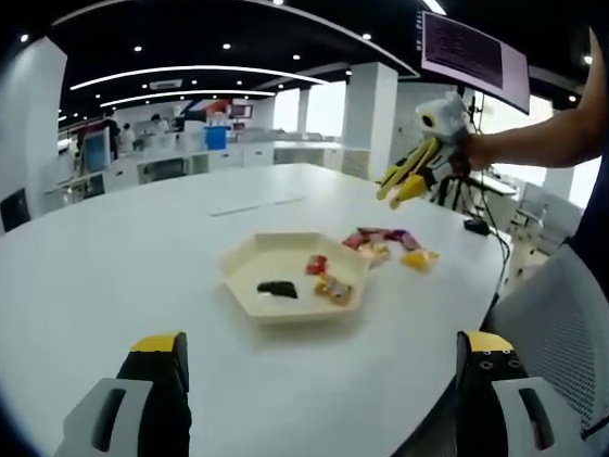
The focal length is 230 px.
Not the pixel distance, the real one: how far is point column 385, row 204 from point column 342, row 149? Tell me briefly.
Best guess: 2824 millimeters.
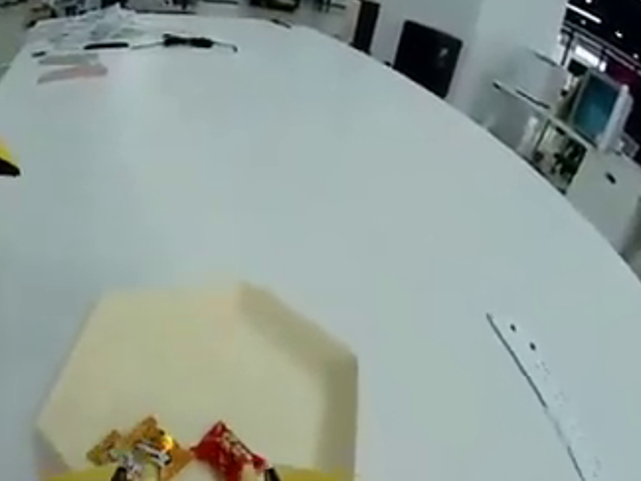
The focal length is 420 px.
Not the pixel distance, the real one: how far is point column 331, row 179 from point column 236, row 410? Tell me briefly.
Best guess: 383 millimeters.
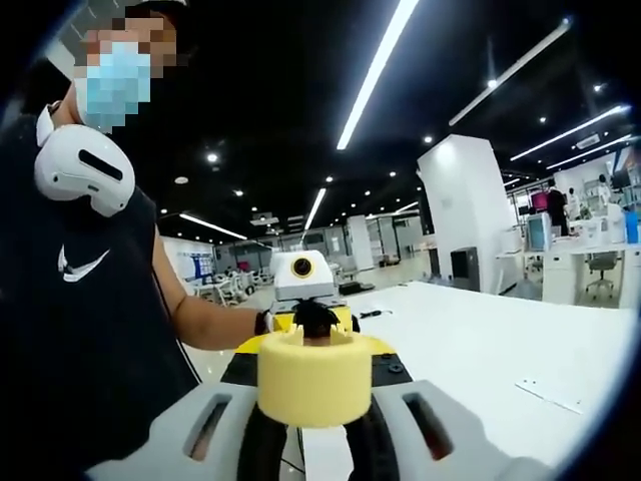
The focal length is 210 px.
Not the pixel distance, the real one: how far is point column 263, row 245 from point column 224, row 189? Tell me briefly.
Best guess: 1861 millimeters.
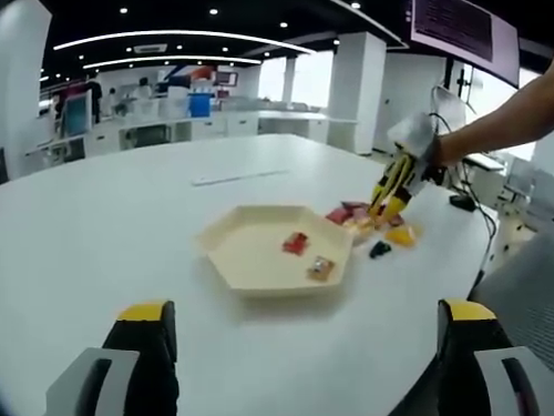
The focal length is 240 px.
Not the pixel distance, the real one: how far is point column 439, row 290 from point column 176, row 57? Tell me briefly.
Best guess: 7308 millimeters.
